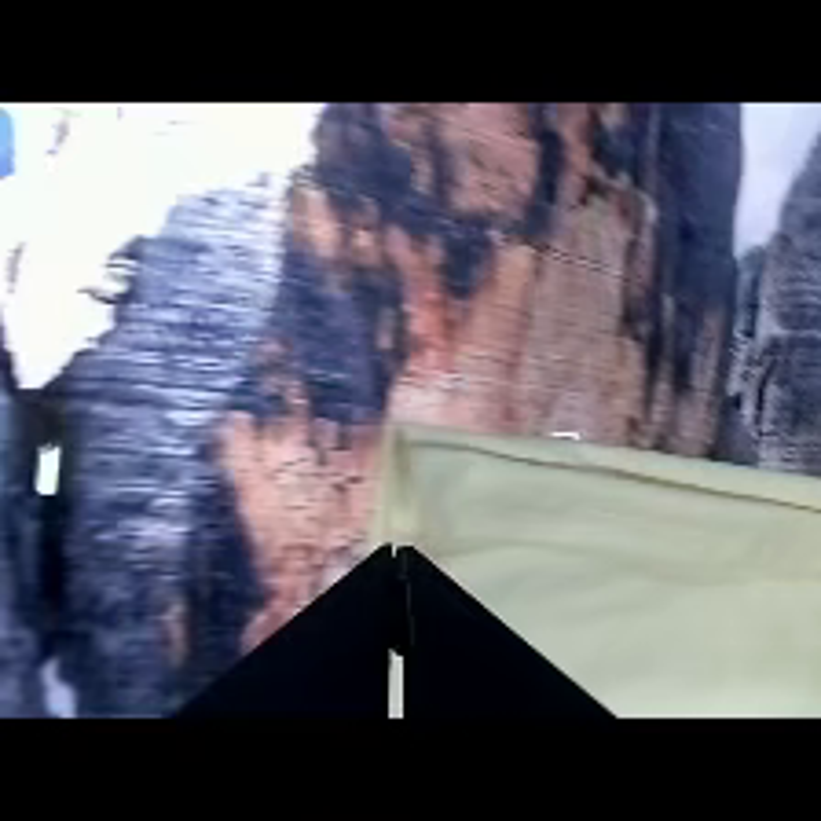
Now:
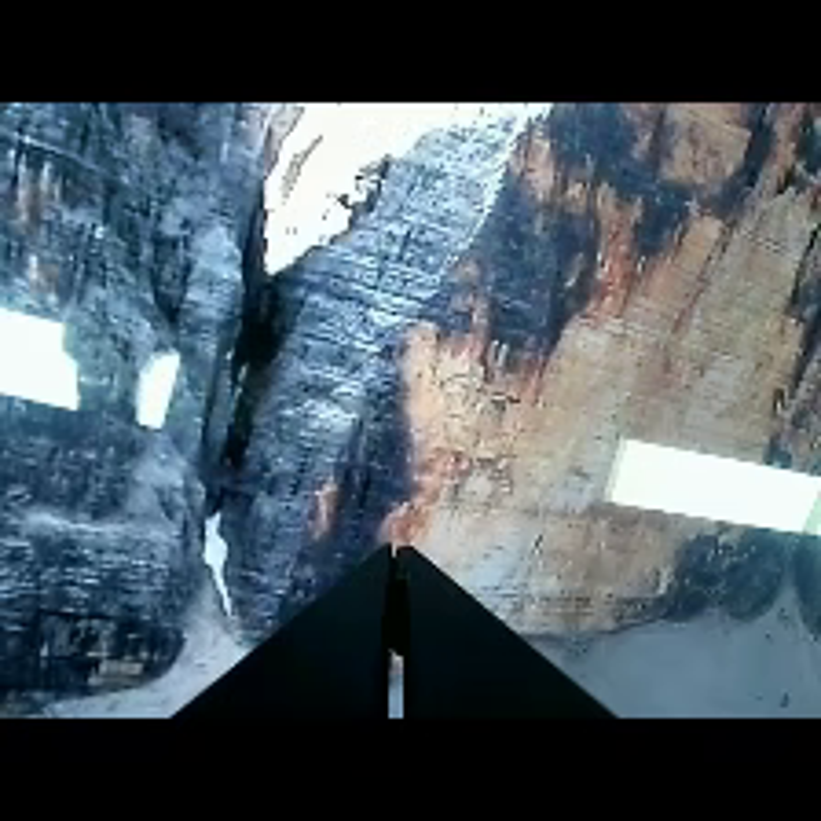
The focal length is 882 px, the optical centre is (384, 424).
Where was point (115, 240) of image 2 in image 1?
out of view
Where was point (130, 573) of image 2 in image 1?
out of view
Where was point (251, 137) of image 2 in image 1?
out of view
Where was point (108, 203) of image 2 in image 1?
out of view
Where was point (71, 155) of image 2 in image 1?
out of view
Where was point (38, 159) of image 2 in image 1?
out of view
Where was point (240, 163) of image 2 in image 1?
out of view
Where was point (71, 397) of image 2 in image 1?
out of view
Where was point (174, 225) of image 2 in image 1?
out of view
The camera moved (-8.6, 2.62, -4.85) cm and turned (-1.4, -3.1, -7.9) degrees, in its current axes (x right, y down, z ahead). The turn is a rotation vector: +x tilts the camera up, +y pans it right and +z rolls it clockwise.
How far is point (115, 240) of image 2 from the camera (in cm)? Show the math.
In image 1: out of view, so can't triangulate
Depth ~ 17.5 cm
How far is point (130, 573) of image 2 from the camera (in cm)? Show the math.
In image 1: out of view, so can't triangulate
Depth ~ 19.0 cm
